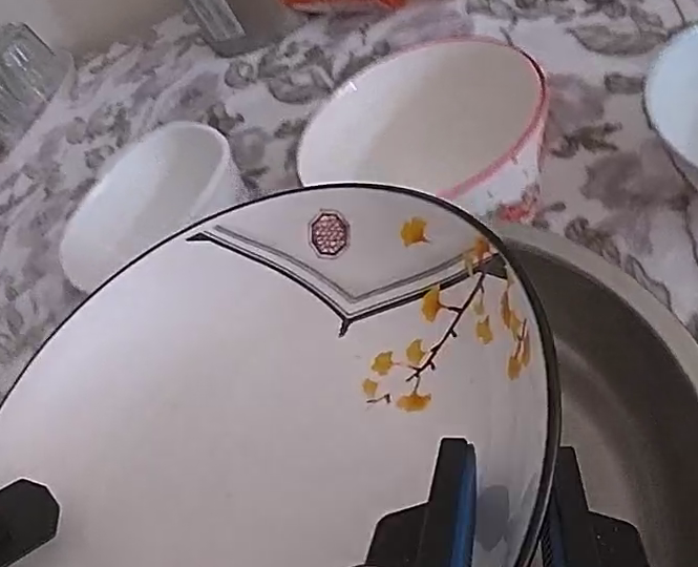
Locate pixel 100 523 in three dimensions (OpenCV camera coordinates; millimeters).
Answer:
(-80, 72, 180)

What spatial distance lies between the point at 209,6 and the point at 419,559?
495mm

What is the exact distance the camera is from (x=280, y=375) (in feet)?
0.61

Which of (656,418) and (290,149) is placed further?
(290,149)

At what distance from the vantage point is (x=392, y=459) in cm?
15.3

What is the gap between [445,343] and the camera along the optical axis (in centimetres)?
15.5

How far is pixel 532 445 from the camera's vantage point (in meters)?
0.12

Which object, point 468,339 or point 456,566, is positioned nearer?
point 456,566

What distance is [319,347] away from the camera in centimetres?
18.5

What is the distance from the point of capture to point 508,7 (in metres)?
0.39

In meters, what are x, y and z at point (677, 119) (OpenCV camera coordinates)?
(0.133, -0.070, 0.236)

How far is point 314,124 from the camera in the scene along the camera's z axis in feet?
0.99

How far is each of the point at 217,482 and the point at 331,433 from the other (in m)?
0.04

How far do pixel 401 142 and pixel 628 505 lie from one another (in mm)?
221

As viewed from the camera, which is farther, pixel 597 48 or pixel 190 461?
pixel 597 48

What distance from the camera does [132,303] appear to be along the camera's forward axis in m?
0.21

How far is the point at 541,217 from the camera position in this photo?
11.25 inches

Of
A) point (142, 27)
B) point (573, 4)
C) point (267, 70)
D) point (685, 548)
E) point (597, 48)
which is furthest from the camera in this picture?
point (142, 27)

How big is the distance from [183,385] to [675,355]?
0.484ft

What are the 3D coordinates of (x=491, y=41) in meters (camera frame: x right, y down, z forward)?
(0.063, -0.113, 0.281)

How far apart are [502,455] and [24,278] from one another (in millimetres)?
460

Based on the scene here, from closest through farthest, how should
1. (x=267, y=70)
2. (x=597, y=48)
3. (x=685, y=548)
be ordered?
(x=685, y=548)
(x=597, y=48)
(x=267, y=70)

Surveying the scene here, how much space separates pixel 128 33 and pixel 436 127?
1.807 feet
